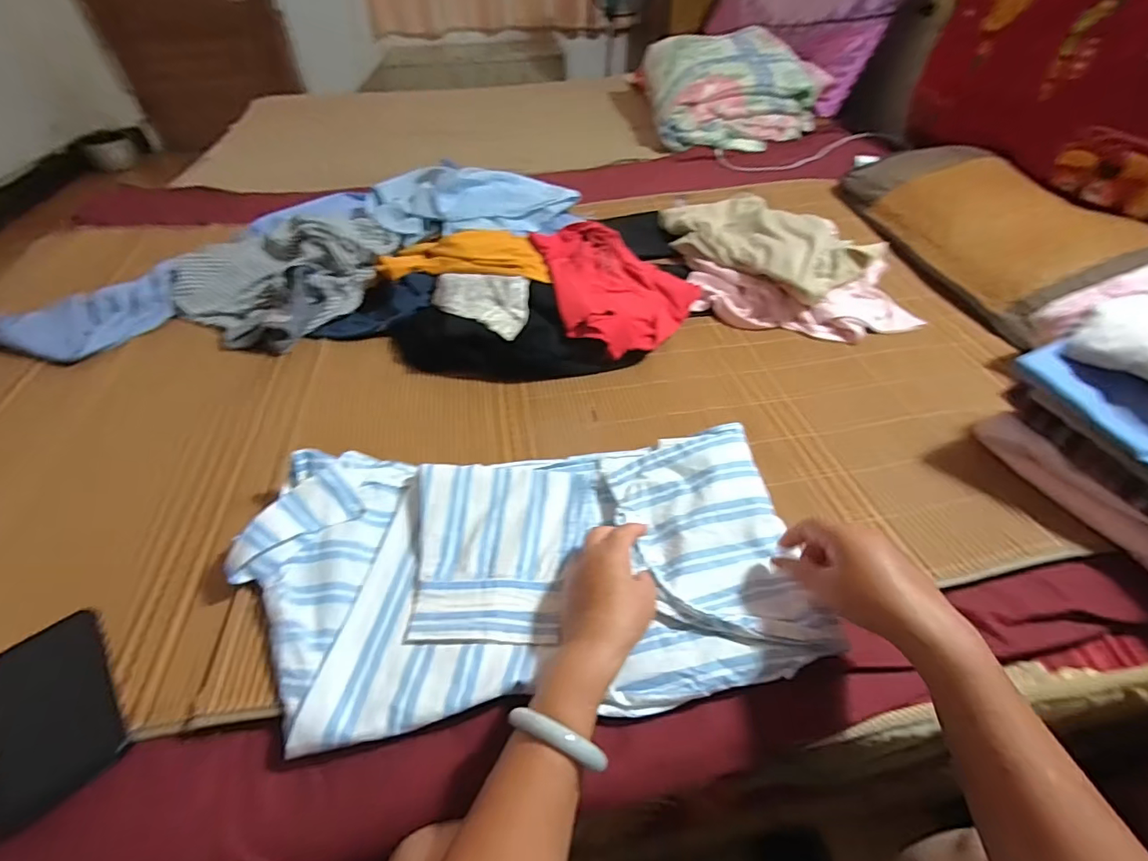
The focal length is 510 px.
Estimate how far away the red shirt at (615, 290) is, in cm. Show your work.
Edge pixels: (531, 236), (673, 333)
Real size ≈ 27.4 cm
Size in pixels = √((673 − 531)² + (333 − 236)²) = 172 px
Depth = focal length × real size ÷ size in pixels = 510 × 27.4 ÷ 172 = 81.2 cm
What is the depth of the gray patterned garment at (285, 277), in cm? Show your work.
Edge pixels: (179, 315), (397, 237)
Real size ≈ 37.9 cm
Size in pixels = √((397 − 179)² + (315 − 237)²) = 232 px
Depth = focal length × real size ÷ size in pixels = 510 × 37.9 ÷ 232 = 83.3 cm
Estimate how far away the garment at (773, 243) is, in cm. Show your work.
Edge pixels: (674, 206), (856, 281)
Real size ≈ 36.5 cm
Size in pixels = √((856 − 674)² + (281 − 206)²) = 197 px
Depth = focal length × real size ÷ size in pixels = 510 × 36.5 ÷ 197 = 94.5 cm
